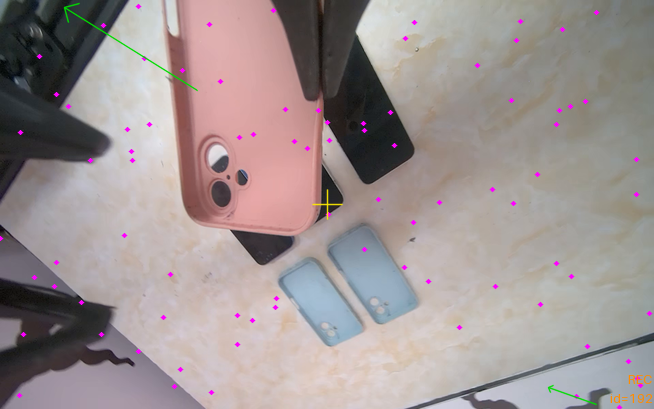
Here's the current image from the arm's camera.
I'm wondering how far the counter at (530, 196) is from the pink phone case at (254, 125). roughly 32.8 cm
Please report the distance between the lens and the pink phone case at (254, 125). I'd say 10.8 cm.
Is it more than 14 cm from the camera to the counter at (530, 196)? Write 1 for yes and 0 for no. 1
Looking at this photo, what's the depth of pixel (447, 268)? That's 32.0 cm.
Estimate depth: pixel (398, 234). It's roughly 31.1 cm from the lens.
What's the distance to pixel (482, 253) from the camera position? 30.6 cm or so.
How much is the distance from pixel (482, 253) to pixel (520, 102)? 17.2 cm
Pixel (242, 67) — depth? Its depth is about 10.4 cm.
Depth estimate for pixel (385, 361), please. I'd estimate 39.6 cm.
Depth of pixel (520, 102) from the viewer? Somewhere near 24.2 cm.
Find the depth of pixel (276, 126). Approximately 10.5 cm.
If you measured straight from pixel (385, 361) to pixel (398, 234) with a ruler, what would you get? About 22.9 cm.
